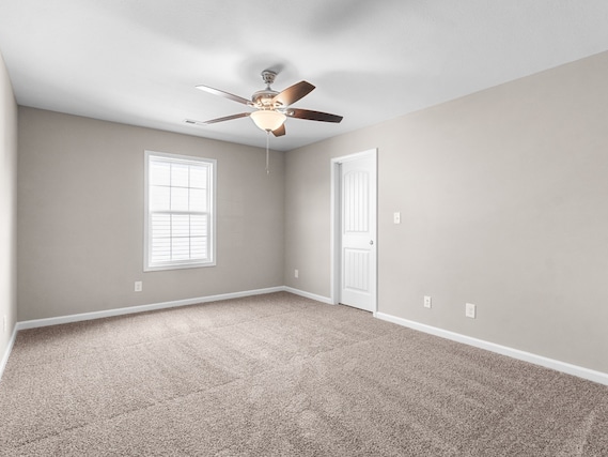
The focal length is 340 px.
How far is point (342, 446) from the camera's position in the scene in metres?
1.77

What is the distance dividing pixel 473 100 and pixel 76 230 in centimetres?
451

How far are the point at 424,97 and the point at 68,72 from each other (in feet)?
10.6

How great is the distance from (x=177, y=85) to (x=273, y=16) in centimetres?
140

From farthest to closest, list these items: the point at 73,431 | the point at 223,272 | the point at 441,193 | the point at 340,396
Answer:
the point at 223,272, the point at 441,193, the point at 340,396, the point at 73,431

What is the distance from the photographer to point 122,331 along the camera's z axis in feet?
12.0

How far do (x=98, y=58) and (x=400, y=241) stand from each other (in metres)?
3.35

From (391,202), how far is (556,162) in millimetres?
1654

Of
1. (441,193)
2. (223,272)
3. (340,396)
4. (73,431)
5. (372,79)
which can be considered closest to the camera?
(73,431)

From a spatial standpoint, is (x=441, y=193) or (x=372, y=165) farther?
(x=372, y=165)

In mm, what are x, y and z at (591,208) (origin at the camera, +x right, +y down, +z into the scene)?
(2136, -151, 2568)

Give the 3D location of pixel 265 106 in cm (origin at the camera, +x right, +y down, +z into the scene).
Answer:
(-30, -95, 267)

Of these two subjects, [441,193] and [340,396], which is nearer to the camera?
[340,396]

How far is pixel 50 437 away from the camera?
1833 millimetres

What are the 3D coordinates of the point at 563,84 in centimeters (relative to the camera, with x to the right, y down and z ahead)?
(204, -113, 271)

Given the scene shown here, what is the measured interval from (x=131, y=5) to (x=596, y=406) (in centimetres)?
377

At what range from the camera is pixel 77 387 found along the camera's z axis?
7.87 ft

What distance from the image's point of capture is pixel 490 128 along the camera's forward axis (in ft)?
10.4

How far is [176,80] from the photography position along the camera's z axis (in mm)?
3006

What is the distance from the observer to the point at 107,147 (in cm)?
416

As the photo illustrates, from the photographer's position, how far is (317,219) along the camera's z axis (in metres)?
5.18

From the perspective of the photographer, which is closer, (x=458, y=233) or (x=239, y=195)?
(x=458, y=233)

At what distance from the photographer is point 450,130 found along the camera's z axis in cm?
348
